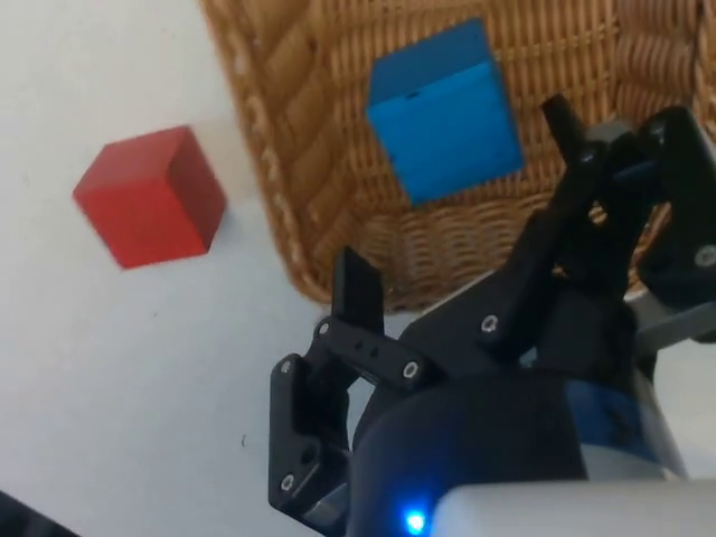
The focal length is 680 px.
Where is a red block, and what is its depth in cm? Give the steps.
Position in the image: (150, 198)
Edges: (95, 230), (211, 170)
Size in the image = sqrt((211 - 95)**2 + (230 - 170)**2) = 131 px
Real size ~ 6.6 cm
Depth = focal length * real size / size in the image = 680 * 6.6 / 131 = 34.3 cm
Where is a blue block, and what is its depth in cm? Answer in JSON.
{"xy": [446, 111], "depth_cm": 26.3}
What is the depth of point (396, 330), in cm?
43.0
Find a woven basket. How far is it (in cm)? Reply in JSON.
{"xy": [280, 179], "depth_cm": 29.6}
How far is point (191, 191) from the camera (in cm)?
33.5
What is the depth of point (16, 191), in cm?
38.3
